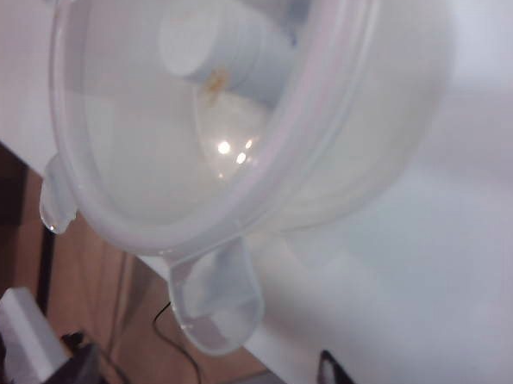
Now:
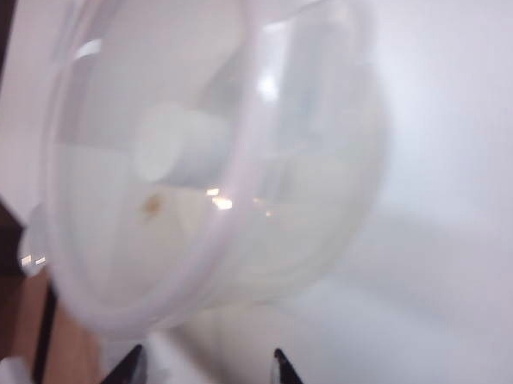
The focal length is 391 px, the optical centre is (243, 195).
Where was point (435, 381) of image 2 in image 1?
[465, 258]
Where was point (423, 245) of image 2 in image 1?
[459, 122]
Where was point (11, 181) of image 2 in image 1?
[0, 112]
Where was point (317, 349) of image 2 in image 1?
[338, 242]
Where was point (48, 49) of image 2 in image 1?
out of view
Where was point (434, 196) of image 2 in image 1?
[474, 69]
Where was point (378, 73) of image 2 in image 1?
out of view
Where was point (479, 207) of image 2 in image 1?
out of view
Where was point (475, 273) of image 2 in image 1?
out of view
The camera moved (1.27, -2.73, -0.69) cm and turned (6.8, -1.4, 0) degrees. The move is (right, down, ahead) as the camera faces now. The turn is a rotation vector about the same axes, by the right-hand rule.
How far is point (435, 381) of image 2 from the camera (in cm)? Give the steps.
Match in image 1: (465, 258)
Lens distortion: small
Corrected for the turn = (465, 258) rotated by (-6.8, 1.4, 0) degrees = (484, 308)
Parallax in y = 308 - 381 = -73 px
Pixels from centre = 308 - 195 = 113 px
Depth = (focal length × move down - pixels from centre × move ahead) / parallax = (391 × (-2.73) - 113 × (-0.69)) / (-73) = (-1067.43 - (-77.97)) / (-73) = -989.46 / (-73) = 13.6 cm
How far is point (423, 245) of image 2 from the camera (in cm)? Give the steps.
Match in image 1: (459, 122)
Lens distortion: small
Corrected for the turn = (459, 122) rotated by (-6.8, 1.4, 0) degrees = (468, 169)
Parallax in y = 169 - 245 = -76 px
Pixels from centre = 169 - 195 = -26 px
Depth = (focal length × move down - pixels from centre × move ahead) / parallax = (391 × (-2.73) - (-26) × (-0.69)) / (-76) = (-1067.43 - 17.94) / (-76) = -1085.37 / (-76) = 14.3 cm
